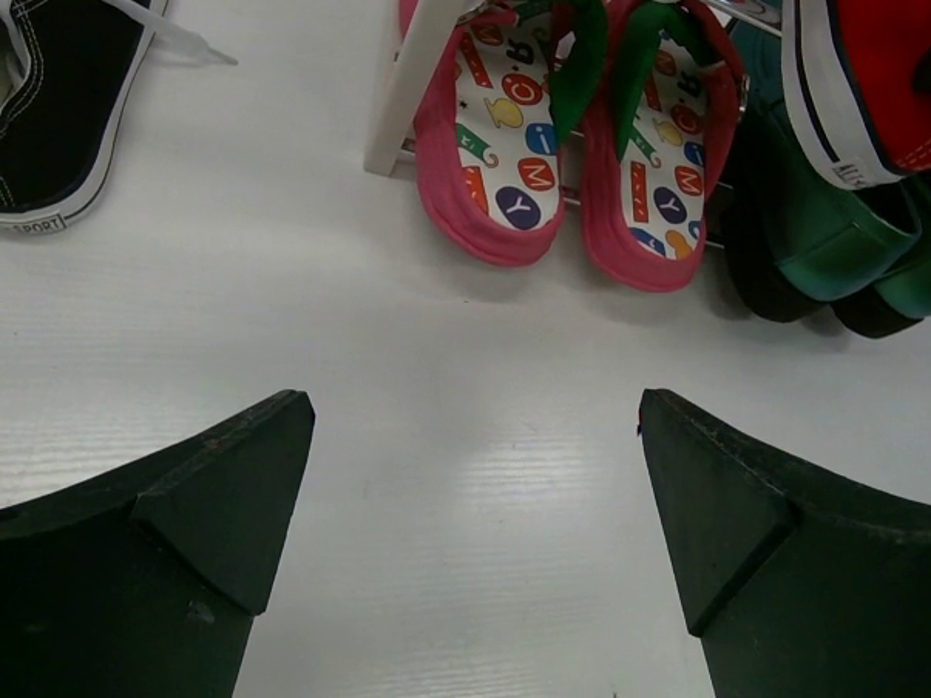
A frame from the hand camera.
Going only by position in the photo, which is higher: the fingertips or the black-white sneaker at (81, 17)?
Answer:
the black-white sneaker at (81, 17)
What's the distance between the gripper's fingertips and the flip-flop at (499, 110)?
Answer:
24.4 centimetres
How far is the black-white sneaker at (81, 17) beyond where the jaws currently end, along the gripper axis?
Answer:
21.6 centimetres
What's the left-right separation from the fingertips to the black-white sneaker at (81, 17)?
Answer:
19.2 centimetres left
